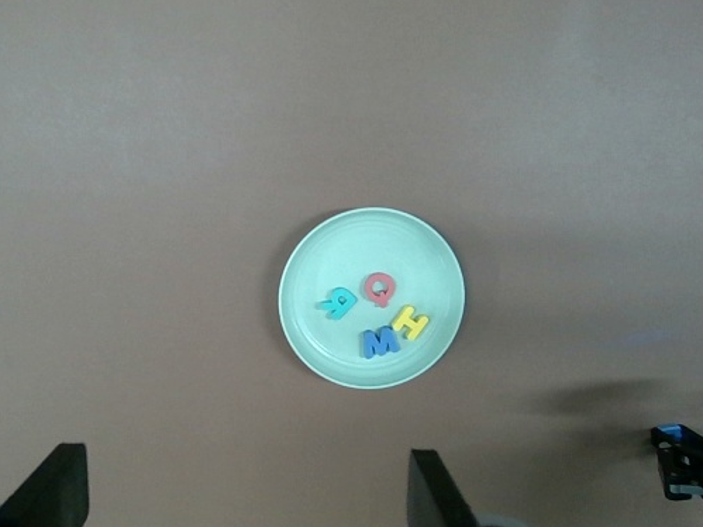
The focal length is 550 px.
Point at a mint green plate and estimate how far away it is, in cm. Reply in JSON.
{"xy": [358, 243], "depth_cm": 59.3}
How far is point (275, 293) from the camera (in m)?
0.609
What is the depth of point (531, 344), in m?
0.620
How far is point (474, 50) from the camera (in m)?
0.562
